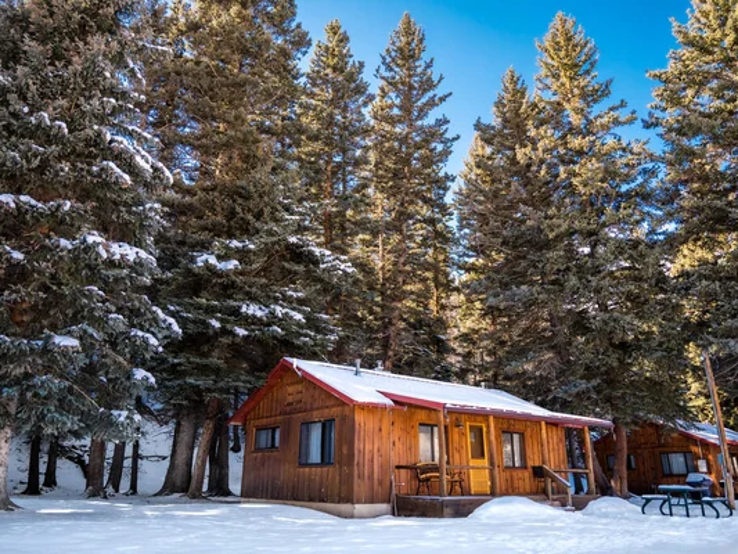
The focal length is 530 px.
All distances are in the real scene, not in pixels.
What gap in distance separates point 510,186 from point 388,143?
6.20 metres

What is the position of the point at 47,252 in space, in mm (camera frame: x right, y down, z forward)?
(-6476, -489, 10816)

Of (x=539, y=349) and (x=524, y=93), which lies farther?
(x=524, y=93)

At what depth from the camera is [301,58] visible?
966 inches

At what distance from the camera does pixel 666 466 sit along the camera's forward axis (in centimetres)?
2575

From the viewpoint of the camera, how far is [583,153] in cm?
2149

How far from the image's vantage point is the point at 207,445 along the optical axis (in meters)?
17.9

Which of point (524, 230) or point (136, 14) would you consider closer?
point (136, 14)

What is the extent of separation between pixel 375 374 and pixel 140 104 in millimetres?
12759

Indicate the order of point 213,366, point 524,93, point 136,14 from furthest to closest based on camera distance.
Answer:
1. point 524,93
2. point 213,366
3. point 136,14

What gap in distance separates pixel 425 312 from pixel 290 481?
1084 cm

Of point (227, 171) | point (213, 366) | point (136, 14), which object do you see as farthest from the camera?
point (227, 171)

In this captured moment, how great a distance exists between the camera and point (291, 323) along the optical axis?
17351 mm

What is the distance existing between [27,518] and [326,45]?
77.0 feet

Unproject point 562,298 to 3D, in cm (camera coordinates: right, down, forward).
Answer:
(725, 80, 1954)

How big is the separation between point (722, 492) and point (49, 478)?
100ft

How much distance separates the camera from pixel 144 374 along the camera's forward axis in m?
11.9

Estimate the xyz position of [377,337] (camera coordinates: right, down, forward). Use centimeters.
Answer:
(37, 264, 2311)

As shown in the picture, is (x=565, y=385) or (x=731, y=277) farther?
(x=565, y=385)

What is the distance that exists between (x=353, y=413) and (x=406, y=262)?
442 inches

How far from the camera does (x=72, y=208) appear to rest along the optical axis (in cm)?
1123

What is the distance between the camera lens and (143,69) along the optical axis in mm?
17031

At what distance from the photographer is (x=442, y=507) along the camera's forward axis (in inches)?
490
